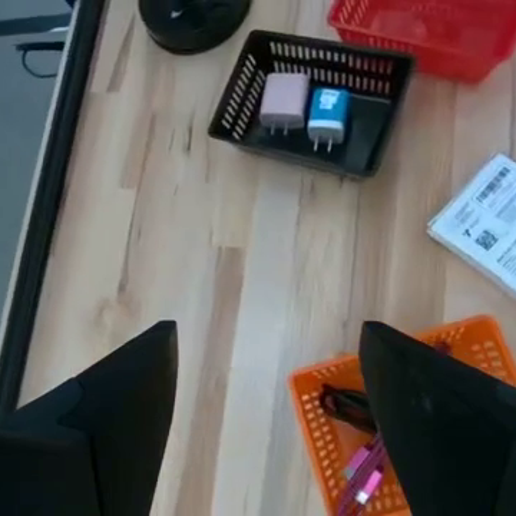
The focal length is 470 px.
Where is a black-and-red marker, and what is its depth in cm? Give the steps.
Pixel: (344, 406)
Endpoints: (342, 422), (356, 391)
Apparent size = √((356 − 342)² + (422 − 391)²) = 34 px
Real size ≈ 2.8 cm
Depth = focal length × real size / apparent size = 470 × 2.8 / 34 = 38.7 cm
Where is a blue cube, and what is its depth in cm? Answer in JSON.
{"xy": [326, 116], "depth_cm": 41.6}
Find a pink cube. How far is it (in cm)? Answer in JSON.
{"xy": [280, 99], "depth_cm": 43.8}
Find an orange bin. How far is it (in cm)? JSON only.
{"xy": [470, 344], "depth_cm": 35.4}
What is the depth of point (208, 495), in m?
0.410
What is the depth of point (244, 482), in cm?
40.3
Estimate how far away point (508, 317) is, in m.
0.370
